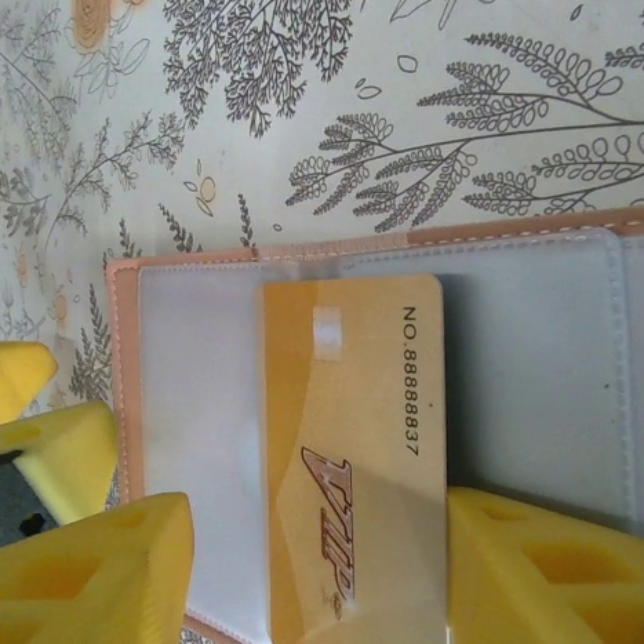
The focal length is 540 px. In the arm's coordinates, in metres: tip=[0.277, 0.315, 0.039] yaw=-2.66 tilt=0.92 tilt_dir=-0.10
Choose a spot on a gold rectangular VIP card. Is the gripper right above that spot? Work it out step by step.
Gold rectangular VIP card: pixel (355, 385)
Where the gripper would land: (352, 504)
Gap right in the image: about 0.003 m
Gap up in the image: about 0.022 m
Image right, in the arm's axes = (cos(yaw), sin(yaw)) = (cos(-2.66), sin(-2.66)) = (-0.886, -0.463)
Image up, in the arm's axes = (-sin(yaw), cos(yaw)) = (0.463, -0.886)
Move = gap right * image right + gap up * image up = 0.003 * (-0.886, -0.463) + 0.022 * (0.463, -0.886) = (0.008, -0.021) m
Goal = tip + move = (0.277, 0.315) + (0.008, -0.021) = (0.285, 0.294) m
Length of the move = sqrt(0.008^2 + (-0.021)^2) = 0.022 m
Lined up (within 0.02 m)? 0.022 >= 0.02, so no
